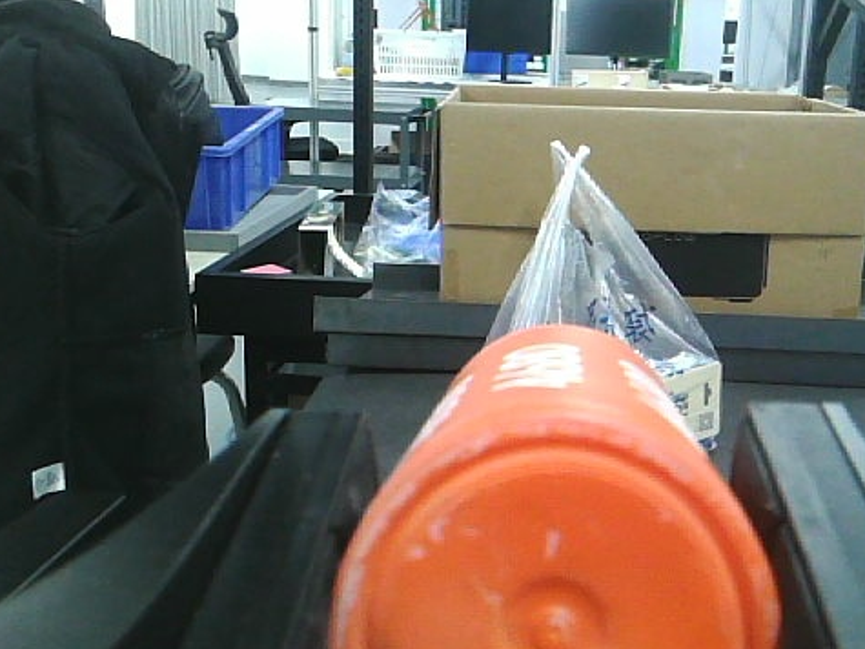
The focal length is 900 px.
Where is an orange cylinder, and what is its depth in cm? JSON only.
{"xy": [558, 540], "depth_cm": 8.2}
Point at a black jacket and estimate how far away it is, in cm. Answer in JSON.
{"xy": [70, 267], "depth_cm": 92.0}
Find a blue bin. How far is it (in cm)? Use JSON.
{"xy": [234, 163], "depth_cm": 144.1}
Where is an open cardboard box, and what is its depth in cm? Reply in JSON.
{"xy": [652, 185], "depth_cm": 91.4}
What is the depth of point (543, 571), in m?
0.08
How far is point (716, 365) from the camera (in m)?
0.78
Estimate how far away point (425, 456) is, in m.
0.09
